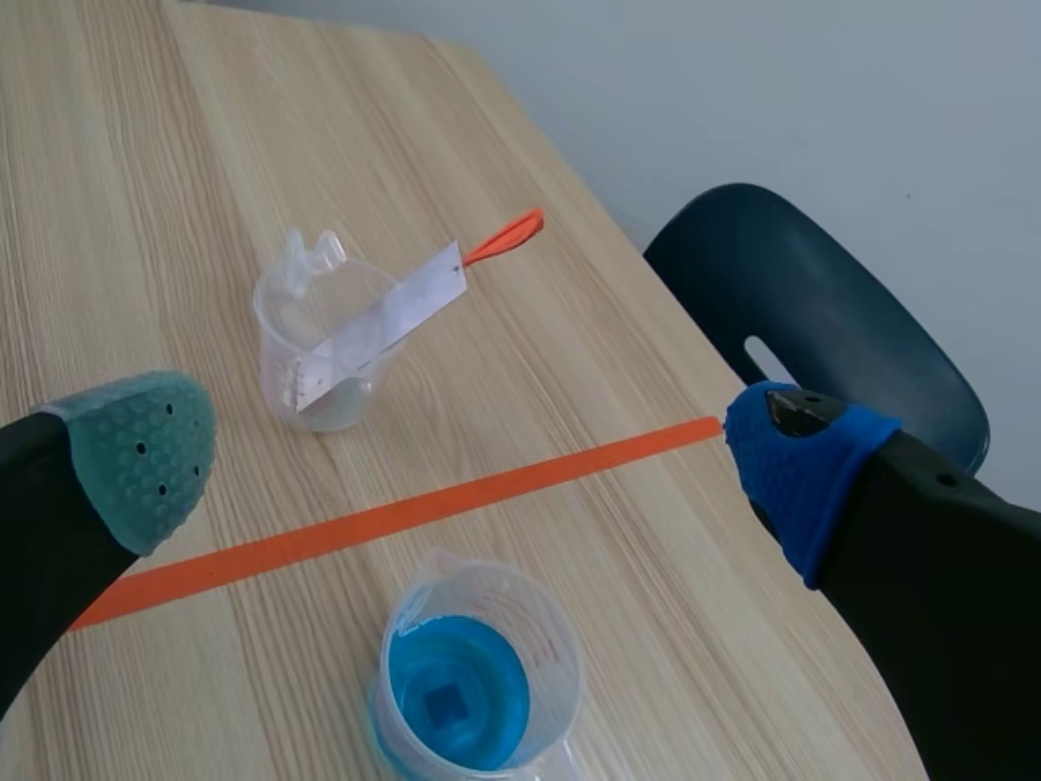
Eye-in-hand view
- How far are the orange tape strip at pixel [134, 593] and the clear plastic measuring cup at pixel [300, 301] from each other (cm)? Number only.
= 19.1
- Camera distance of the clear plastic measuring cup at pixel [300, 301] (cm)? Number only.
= 41.0
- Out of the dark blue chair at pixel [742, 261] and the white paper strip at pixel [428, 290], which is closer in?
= white paper strip
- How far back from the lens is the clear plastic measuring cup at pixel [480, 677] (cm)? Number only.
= 34.0
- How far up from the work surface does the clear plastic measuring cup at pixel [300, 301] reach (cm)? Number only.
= 8.7
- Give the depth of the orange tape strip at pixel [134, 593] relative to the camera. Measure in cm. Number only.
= 32.5
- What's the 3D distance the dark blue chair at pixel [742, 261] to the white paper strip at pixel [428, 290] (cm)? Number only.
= 50.0
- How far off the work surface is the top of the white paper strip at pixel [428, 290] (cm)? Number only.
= 12.4
